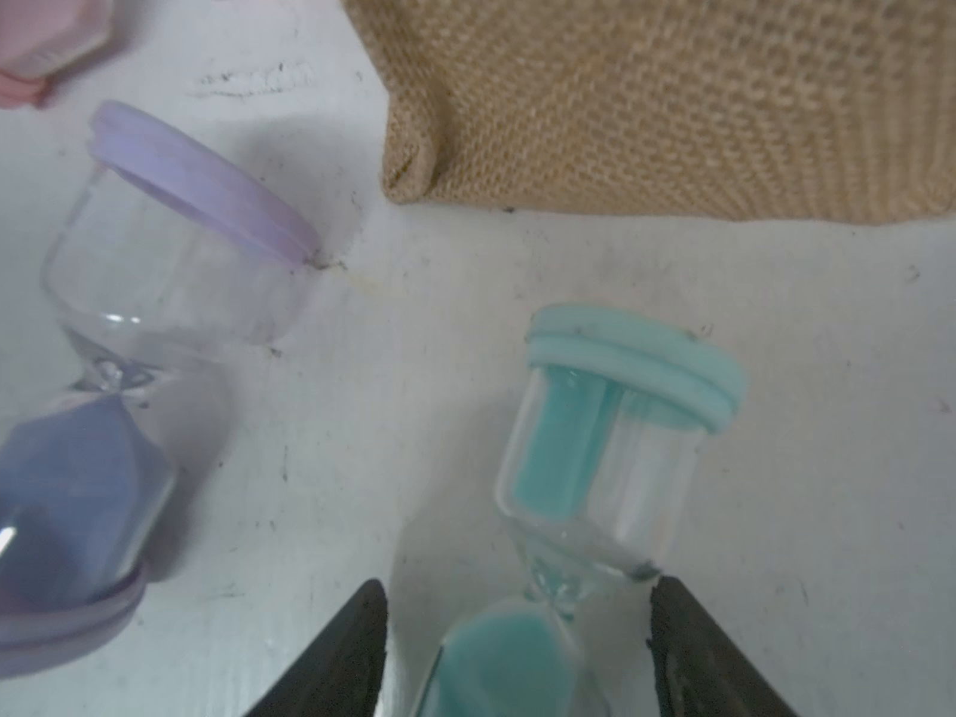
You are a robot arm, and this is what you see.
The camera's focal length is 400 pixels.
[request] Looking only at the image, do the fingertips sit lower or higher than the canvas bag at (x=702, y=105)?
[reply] lower
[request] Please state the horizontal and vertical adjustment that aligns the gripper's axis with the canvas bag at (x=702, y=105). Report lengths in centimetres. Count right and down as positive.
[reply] 3.5, -9.5
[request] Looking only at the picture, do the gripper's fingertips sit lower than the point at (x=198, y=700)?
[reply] no
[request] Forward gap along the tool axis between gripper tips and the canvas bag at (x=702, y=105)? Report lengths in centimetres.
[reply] 2.2
